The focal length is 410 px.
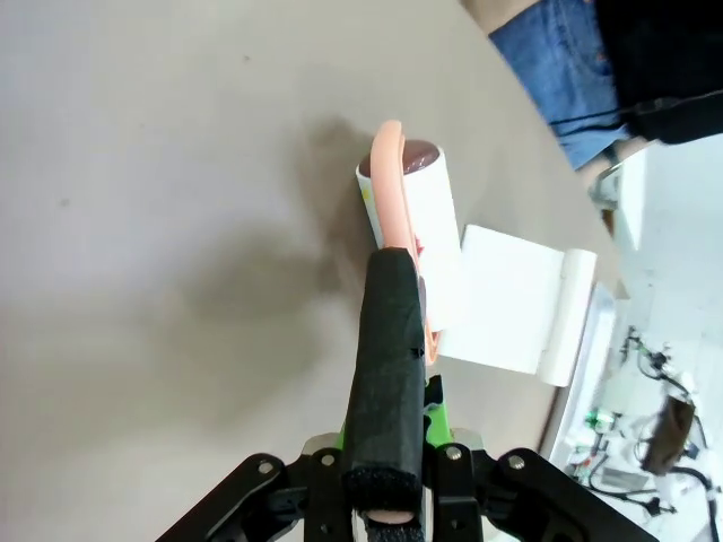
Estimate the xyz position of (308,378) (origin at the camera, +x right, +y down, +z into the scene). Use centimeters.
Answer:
(-2.9, 5.5, 21.6)

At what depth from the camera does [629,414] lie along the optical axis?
272.4 centimetres

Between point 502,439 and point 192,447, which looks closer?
point 192,447

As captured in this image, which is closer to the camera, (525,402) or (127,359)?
(127,359)

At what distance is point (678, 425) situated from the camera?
62.2cm

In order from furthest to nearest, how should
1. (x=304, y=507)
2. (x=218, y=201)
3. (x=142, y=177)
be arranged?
(x=218, y=201)
(x=142, y=177)
(x=304, y=507)

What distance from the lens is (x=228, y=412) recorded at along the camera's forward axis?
0.597 feet

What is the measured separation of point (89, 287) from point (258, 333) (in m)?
0.082

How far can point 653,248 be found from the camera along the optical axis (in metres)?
3.282

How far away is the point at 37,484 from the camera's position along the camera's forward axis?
0.371ft

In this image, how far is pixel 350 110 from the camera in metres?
0.208

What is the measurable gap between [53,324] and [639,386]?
11.941 feet

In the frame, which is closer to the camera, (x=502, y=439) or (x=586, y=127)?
(x=502, y=439)

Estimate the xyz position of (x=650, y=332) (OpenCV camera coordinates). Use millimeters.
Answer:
(2725, 524, 3179)

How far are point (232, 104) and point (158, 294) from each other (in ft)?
0.281

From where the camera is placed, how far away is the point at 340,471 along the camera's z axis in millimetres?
92

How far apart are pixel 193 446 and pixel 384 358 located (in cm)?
11.6

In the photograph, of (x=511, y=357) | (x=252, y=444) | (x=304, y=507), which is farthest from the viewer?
(x=511, y=357)

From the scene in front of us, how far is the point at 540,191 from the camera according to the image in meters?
0.422

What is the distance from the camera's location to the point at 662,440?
640 millimetres

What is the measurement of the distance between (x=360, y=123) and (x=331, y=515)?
19.3 cm

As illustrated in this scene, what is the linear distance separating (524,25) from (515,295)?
44.1 cm

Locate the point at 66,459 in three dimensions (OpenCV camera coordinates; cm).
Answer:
(-12.1, 7.4, 12.4)
